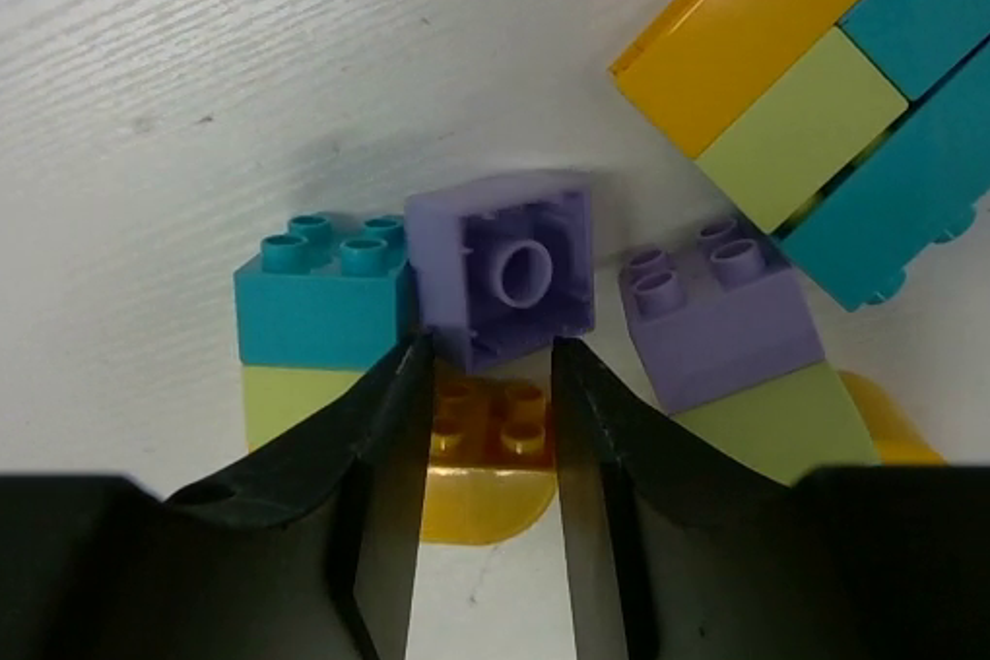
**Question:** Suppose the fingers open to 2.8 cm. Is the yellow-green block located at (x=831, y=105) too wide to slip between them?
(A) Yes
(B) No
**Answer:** B

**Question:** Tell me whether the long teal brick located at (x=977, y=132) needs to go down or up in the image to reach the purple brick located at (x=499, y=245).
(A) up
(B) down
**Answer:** B

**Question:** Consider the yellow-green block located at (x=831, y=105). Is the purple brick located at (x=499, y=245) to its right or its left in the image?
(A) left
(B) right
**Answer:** A

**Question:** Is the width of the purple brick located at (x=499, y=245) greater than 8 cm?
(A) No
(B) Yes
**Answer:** A

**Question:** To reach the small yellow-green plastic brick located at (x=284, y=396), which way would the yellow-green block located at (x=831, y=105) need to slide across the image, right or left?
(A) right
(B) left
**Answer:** B

